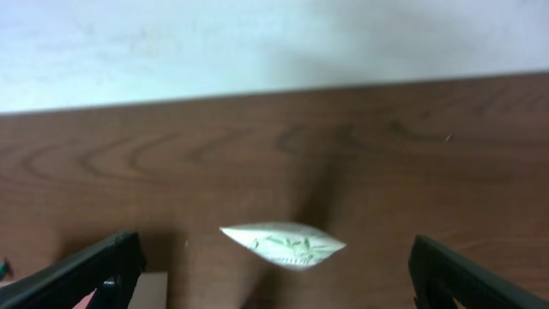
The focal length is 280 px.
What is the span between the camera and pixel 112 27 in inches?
12.49

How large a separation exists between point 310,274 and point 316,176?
0.127m

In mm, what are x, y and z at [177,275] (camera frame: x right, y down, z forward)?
(-128, 165, 373)

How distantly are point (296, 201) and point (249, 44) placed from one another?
8.40 inches

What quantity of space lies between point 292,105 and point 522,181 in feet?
1.043

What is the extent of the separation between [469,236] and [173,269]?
0.380 metres

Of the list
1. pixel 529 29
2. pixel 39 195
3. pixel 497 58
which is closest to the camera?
pixel 529 29

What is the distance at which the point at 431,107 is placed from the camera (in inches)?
15.73

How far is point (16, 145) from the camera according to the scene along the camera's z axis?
496 mm

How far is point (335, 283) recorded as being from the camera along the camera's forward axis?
339 mm

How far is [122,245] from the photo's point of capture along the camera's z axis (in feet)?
0.277

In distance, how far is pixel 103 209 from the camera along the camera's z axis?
424mm

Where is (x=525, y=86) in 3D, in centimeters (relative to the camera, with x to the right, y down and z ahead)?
(35.7, -9.4, 38.9)

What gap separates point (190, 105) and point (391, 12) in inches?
12.77

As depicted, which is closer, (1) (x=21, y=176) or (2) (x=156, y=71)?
(2) (x=156, y=71)

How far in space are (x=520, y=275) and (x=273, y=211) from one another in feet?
0.964

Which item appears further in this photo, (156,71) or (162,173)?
(162,173)

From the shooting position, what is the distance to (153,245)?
0.392 metres

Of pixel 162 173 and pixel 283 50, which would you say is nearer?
pixel 283 50

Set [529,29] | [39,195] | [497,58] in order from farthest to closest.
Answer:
1. [39,195]
2. [497,58]
3. [529,29]

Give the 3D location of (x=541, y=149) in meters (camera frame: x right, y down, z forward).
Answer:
(0.347, -0.004, 0.356)

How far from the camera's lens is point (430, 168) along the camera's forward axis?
370 millimetres

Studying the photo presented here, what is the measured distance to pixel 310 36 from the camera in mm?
329
